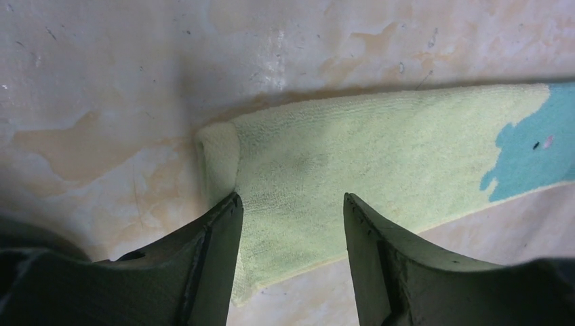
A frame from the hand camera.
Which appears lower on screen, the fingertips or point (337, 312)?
point (337, 312)
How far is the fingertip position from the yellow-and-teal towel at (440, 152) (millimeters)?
about 128 mm
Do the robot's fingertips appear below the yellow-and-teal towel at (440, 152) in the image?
yes
